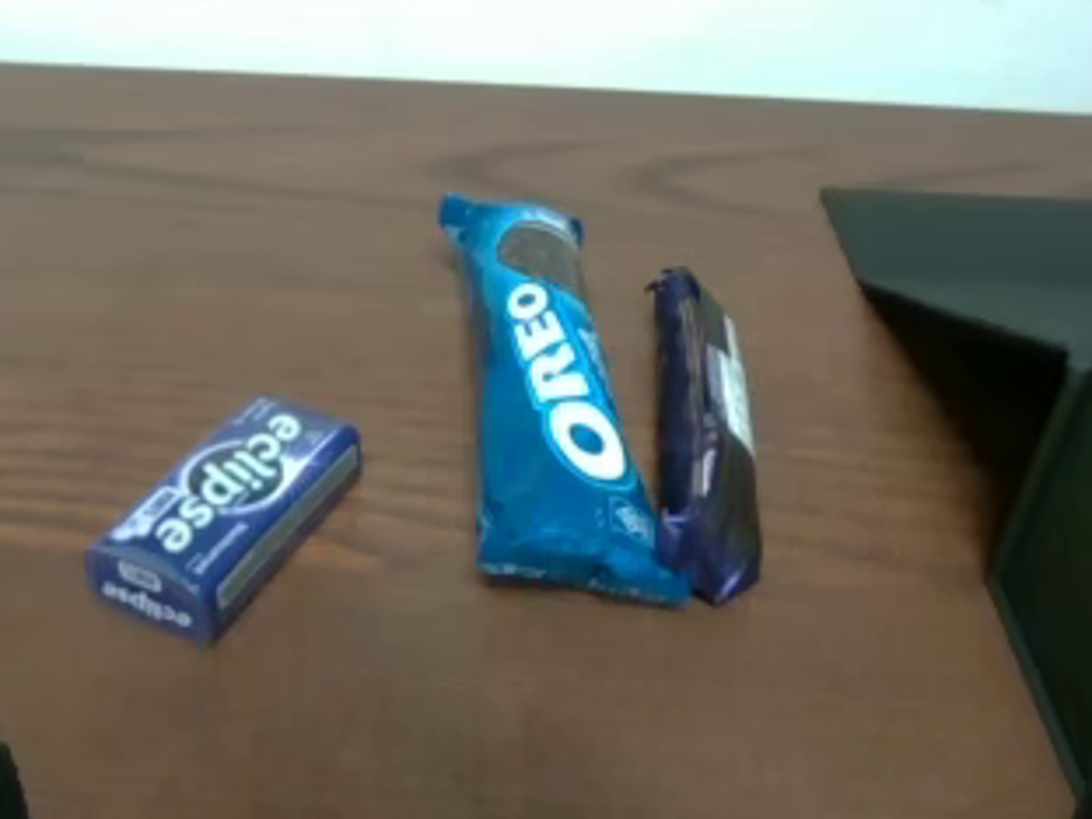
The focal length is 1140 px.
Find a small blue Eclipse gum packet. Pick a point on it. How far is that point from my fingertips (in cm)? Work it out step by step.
Where the fingertips would meet: pixel (530, 806), depth ≈ 9.5 cm
Small blue Eclipse gum packet: pixel (187, 558), depth ≈ 29.4 cm
Forward = object depth − fingertip depth = 29.4 − 9.5 = 19.9 cm
Right of the fingertips ≈ -9.1 cm
Down from the fingertips ≈ 0.6 cm
Straight-line distance = √(forward² + right² + down²) = √(19.9² + (-9.1)² + 0.6²) = 21.9 cm
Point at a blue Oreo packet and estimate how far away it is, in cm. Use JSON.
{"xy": [568, 526], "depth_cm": 30.0}
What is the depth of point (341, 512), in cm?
34.3
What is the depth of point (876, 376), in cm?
41.1
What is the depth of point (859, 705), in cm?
29.6
